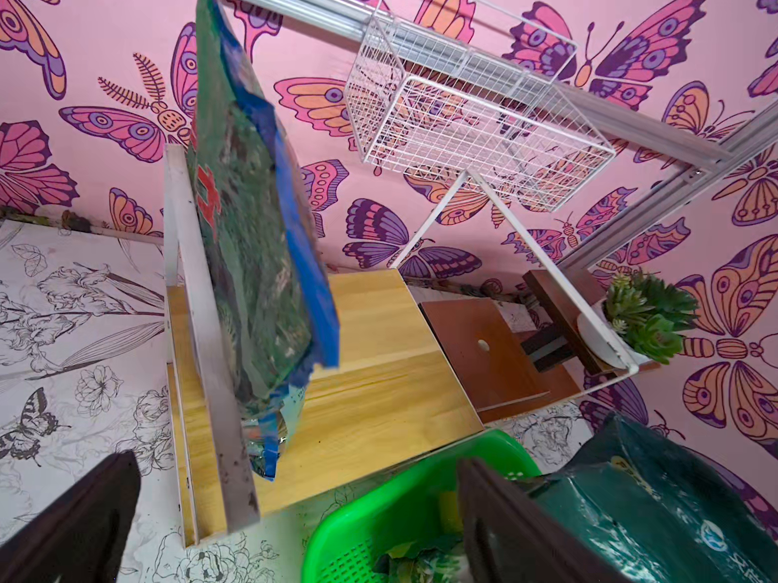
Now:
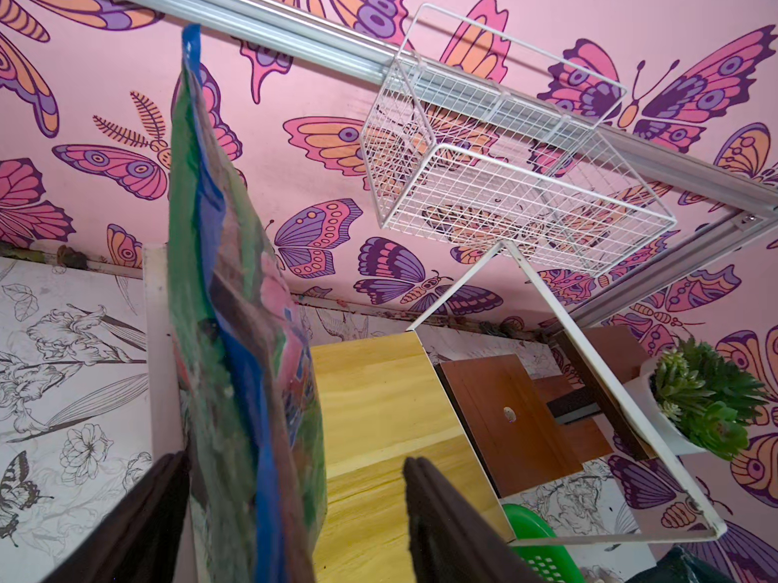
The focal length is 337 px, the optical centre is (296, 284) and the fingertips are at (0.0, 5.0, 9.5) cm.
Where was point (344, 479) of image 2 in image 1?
[333, 379]
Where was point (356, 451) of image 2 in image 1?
[345, 358]
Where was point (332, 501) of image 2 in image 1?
[322, 395]
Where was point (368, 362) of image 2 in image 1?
[355, 291]
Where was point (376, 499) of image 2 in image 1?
[362, 395]
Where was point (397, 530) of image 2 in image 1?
[383, 418]
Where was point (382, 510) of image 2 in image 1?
[368, 403]
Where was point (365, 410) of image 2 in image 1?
[352, 327]
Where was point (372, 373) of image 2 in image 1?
[359, 300]
